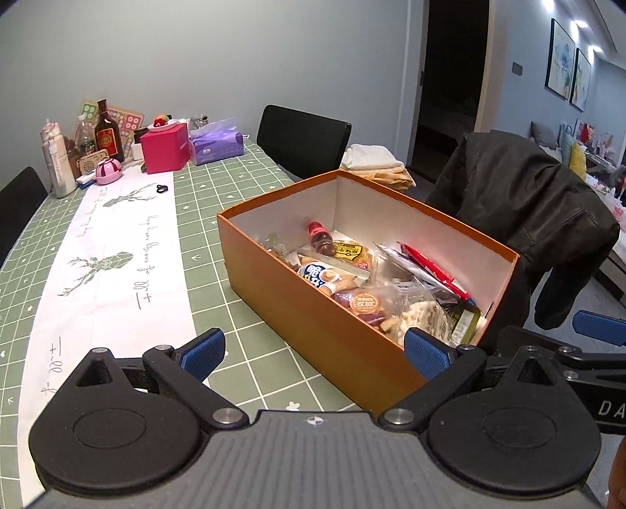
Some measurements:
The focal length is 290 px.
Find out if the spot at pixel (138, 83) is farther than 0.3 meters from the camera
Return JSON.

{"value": true}

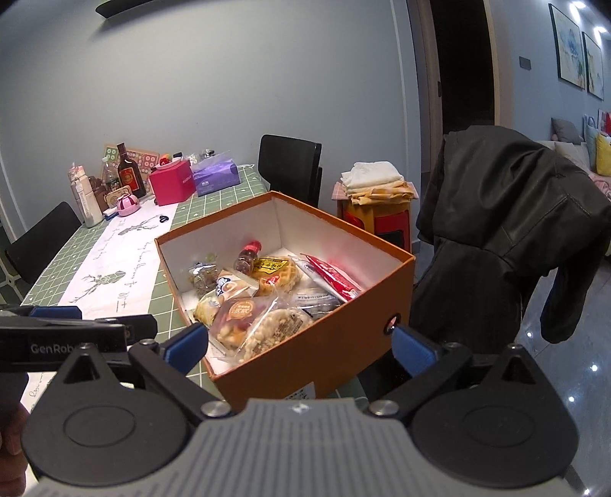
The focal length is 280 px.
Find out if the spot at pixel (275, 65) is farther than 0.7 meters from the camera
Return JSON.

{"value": true}

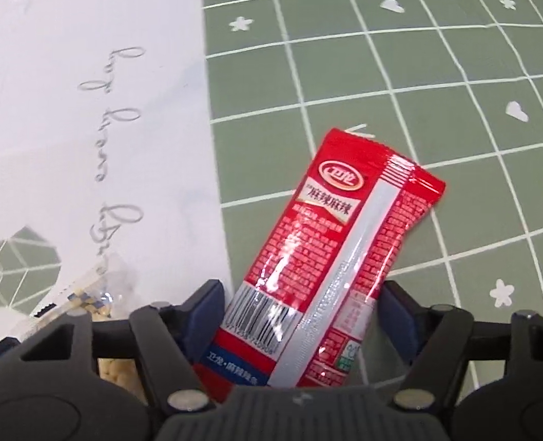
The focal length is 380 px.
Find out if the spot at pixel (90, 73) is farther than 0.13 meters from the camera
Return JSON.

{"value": true}

